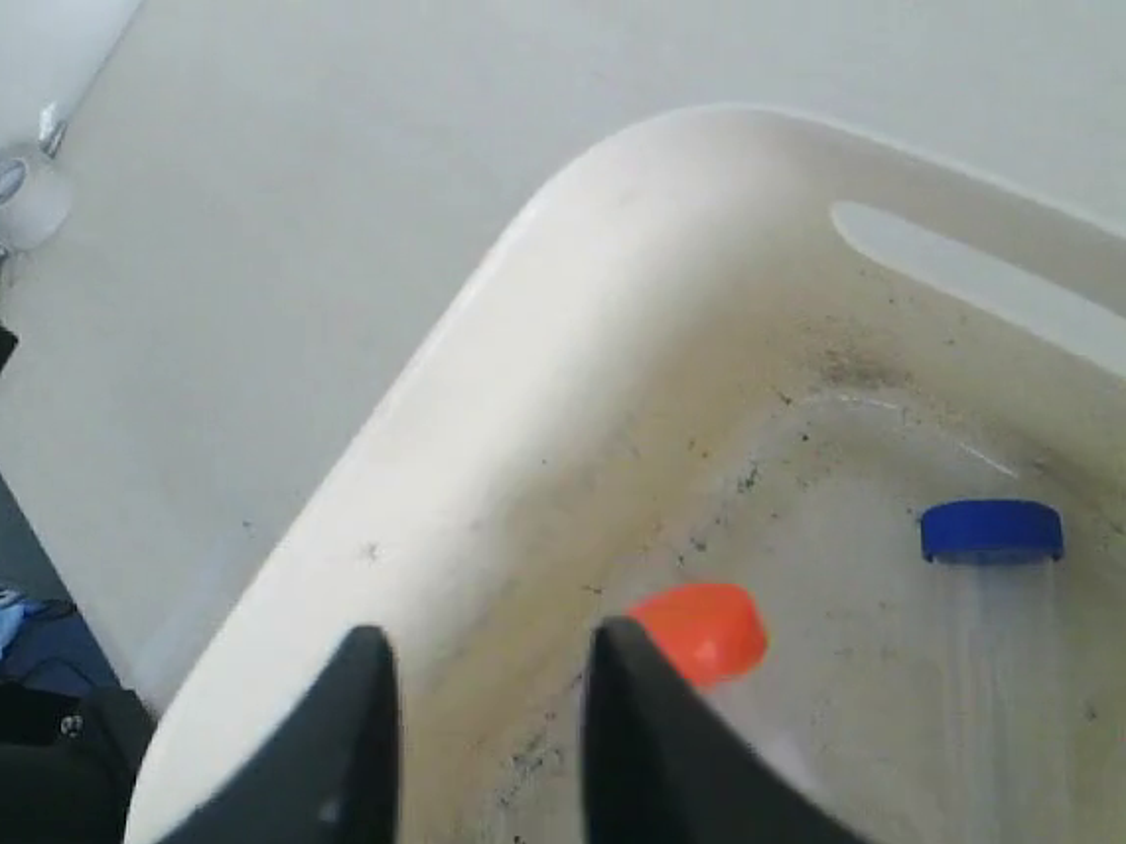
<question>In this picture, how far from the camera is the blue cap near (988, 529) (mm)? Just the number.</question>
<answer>272</answer>
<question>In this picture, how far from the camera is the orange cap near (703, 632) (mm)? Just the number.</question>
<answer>306</answer>
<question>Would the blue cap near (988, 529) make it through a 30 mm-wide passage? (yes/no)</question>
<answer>yes</answer>
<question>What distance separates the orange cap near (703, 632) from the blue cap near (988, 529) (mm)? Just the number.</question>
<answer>87</answer>
